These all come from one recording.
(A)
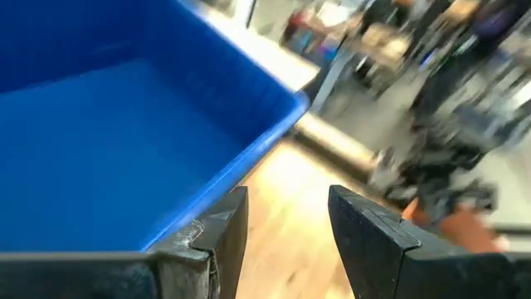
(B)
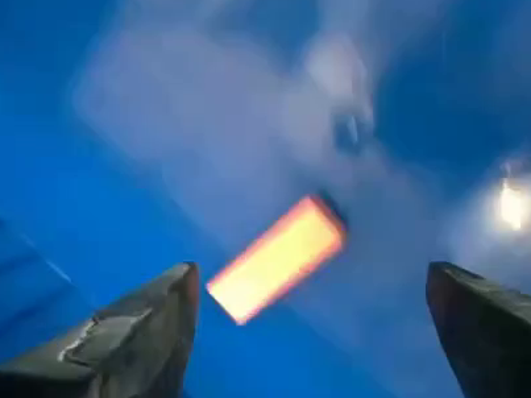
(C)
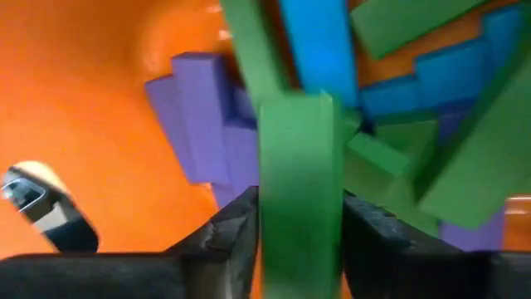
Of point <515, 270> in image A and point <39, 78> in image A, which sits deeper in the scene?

Point <39, 78> in image A lies farther out.

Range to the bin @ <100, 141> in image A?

Maybe 48.6 centimeters.

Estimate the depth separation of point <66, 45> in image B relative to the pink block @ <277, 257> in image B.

Point <66, 45> in image B sits 4.4 centimeters further back.

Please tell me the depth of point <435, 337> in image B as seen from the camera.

Close to 20.7 centimeters.

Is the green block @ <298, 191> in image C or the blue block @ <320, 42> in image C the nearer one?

That's the green block.

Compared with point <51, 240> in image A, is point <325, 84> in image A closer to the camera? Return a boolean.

false

